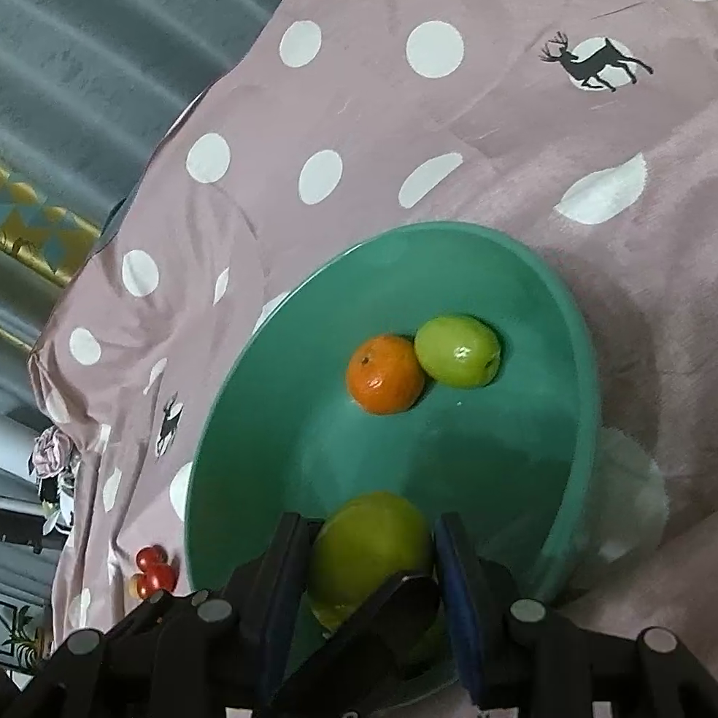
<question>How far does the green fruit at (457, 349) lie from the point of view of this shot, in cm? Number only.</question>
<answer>20.9</answer>
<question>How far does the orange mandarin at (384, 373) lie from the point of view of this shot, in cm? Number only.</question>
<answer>23.1</answer>
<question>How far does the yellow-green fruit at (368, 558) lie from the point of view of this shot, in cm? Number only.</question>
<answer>10.6</answer>
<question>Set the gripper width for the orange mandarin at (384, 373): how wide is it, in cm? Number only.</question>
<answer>4.2</answer>
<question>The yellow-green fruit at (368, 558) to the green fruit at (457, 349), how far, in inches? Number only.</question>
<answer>5.1</answer>
